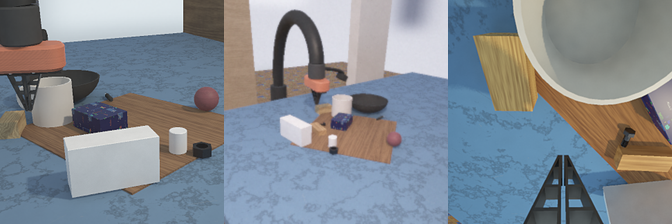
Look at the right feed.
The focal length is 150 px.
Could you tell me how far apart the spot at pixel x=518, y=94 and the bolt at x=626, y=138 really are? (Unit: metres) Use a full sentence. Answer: The vector from the spot at pixel x=518, y=94 to the bolt at x=626, y=138 has a length of 0.137 metres.
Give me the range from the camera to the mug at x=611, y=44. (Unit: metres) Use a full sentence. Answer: The distance between the lens and the mug at x=611, y=44 is 0.127 metres.
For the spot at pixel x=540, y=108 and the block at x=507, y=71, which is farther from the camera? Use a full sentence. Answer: Ranking the spot at pixel x=540, y=108 and the block at x=507, y=71 by depth, the farther comes out as the spot at pixel x=540, y=108.
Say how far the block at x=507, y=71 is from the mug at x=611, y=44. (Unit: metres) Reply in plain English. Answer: Straight-line distance, the block at x=507, y=71 to the mug at x=611, y=44: 0.093 metres.
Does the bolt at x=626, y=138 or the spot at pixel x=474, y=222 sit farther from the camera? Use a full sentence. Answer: Comparing how far the bolt at x=626, y=138 and the spot at pixel x=474, y=222 are from the camera, the farther is the spot at pixel x=474, y=222.
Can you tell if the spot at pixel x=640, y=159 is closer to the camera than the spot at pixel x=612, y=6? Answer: no
